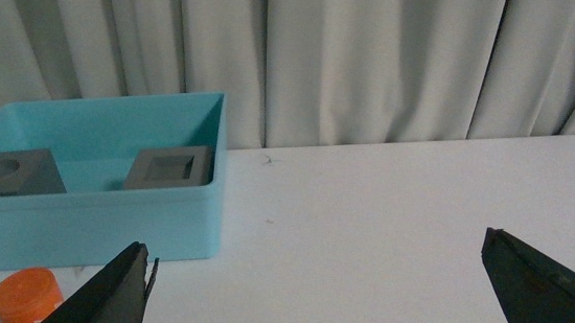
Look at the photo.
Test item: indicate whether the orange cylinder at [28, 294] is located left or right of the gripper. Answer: Left
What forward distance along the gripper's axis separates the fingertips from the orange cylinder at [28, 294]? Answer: 14.3 cm
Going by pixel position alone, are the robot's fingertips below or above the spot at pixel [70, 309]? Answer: Above
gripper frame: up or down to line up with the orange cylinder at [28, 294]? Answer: Down
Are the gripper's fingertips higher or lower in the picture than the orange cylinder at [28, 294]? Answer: Higher
